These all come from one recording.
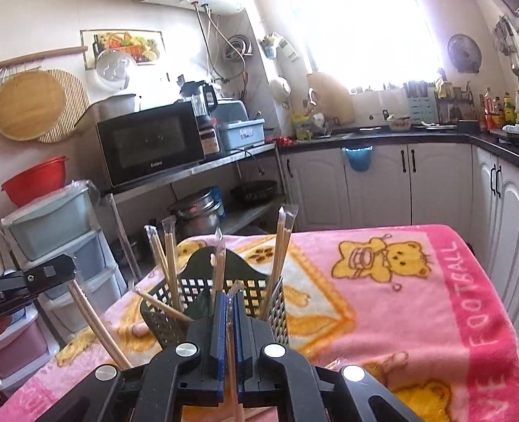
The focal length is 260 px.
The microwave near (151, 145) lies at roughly 3 feet from the camera.
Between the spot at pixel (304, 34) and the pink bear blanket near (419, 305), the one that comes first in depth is the pink bear blanket near (419, 305).
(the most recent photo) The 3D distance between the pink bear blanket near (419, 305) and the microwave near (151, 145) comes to 3 feet.
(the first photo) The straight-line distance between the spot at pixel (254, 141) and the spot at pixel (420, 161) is 3 feet.
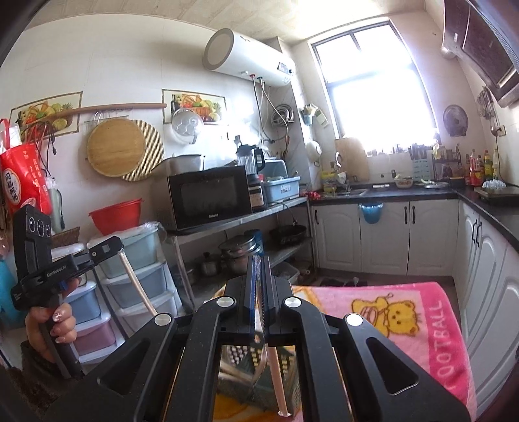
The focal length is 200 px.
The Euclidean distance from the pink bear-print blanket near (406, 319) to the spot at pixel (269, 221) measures 5 feet.
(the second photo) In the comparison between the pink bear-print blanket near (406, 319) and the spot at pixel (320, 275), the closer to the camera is the pink bear-print blanket near (406, 319).
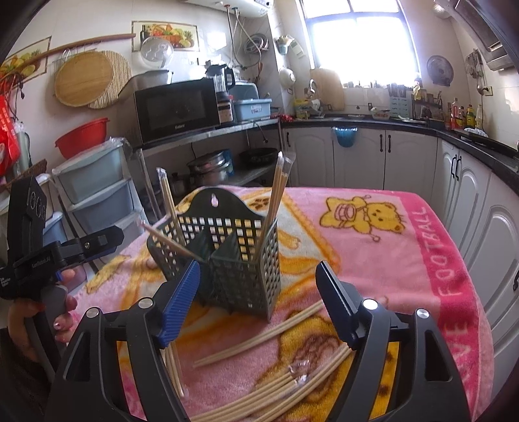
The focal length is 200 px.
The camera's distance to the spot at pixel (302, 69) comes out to 5 feet.
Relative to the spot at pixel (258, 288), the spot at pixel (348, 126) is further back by 3 feet.
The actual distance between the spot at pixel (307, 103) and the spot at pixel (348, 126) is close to 2 feet.
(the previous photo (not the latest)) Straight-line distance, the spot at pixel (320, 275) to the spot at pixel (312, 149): 4 feet.
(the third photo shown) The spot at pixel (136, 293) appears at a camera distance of 1 foot.
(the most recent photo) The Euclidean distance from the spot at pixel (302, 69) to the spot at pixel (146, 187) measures 6 feet.
